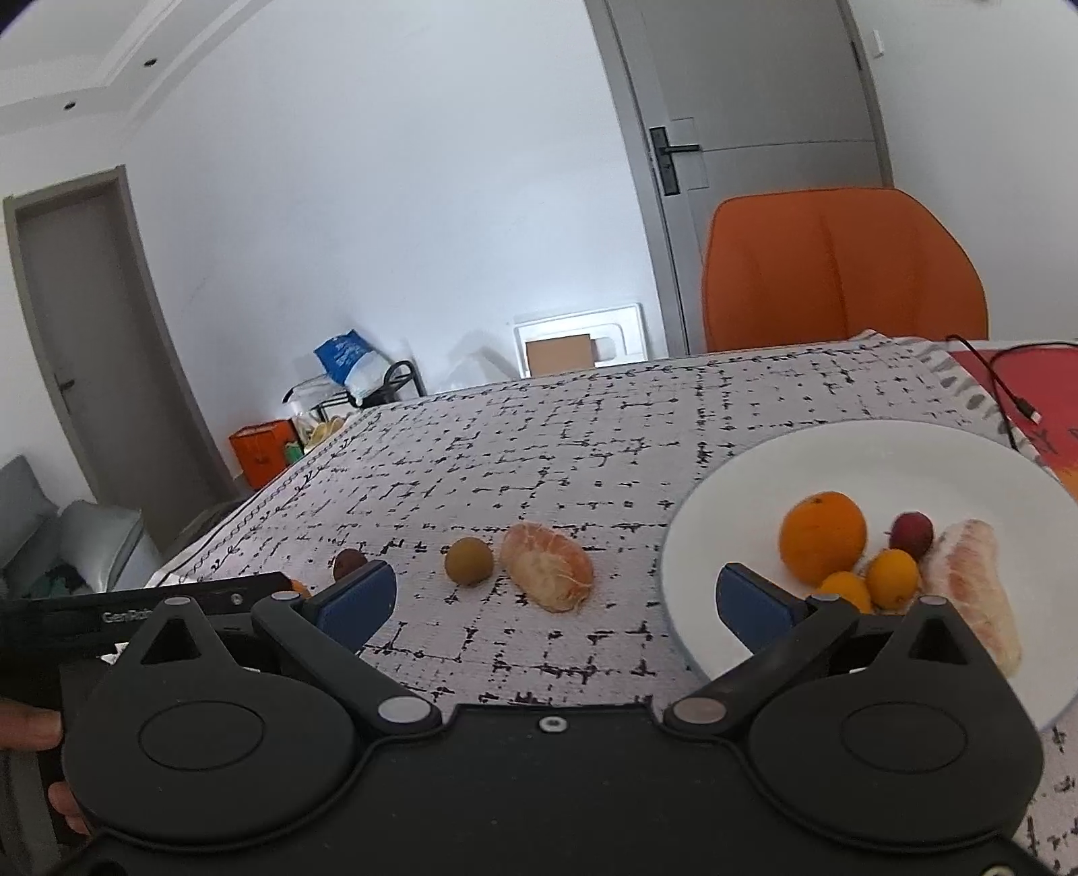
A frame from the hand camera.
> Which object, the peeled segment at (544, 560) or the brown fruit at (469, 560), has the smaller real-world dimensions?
brown fruit
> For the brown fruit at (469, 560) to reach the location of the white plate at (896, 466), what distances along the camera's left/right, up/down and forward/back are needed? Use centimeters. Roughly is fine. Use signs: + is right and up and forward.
+23, +5, -4
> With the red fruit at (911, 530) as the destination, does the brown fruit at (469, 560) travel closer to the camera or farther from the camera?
closer
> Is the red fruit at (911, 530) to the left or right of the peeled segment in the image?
right
